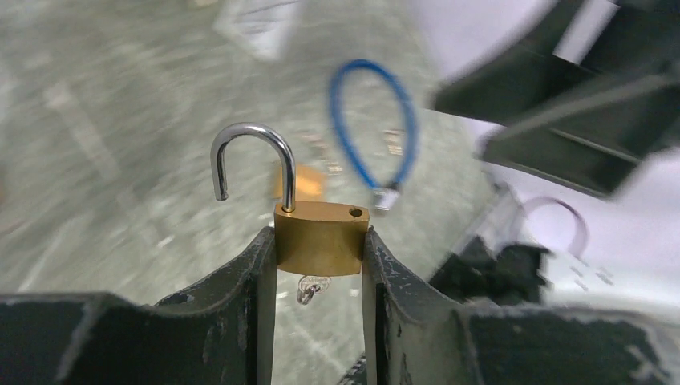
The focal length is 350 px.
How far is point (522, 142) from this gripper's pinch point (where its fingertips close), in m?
0.104

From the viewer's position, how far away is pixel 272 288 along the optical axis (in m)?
0.110

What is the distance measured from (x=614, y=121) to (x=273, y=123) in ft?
1.190

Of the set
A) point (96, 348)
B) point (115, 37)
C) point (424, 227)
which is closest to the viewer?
point (96, 348)

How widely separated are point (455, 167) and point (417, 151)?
0.107 meters

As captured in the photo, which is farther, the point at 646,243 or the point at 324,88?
the point at 646,243

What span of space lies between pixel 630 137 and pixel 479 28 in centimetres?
58.5

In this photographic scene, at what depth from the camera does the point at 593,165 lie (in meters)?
0.181

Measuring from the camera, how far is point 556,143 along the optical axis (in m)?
0.169

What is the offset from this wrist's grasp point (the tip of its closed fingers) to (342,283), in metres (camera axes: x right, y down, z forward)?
(0.010, 0.101, 0.311)

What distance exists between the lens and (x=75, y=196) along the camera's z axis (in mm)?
312

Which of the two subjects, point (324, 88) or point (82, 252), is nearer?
point (82, 252)

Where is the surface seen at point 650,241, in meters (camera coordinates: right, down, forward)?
(0.577, 0.086, 0.634)

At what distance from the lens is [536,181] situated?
73.1 cm

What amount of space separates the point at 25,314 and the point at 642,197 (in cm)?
81.5

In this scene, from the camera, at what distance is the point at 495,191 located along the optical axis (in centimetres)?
73.8

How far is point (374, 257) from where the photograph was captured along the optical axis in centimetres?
10.7

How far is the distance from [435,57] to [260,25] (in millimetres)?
397

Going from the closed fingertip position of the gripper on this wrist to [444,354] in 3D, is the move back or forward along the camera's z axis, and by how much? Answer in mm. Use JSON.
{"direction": "back", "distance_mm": 104}

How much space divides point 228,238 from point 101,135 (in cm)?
16.0

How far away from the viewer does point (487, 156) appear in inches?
6.57

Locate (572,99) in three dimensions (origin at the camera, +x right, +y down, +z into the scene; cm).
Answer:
(10.8, -4.4, 15.8)

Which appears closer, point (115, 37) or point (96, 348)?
point (96, 348)

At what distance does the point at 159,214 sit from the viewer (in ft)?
1.147

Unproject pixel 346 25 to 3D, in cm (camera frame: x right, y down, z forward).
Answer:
(1.1, -28.1, 57.3)

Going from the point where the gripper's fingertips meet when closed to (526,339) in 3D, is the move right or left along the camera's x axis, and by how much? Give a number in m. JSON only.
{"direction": "right", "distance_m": 0.023}

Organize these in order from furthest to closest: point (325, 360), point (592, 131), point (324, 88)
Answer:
1. point (324, 88)
2. point (325, 360)
3. point (592, 131)
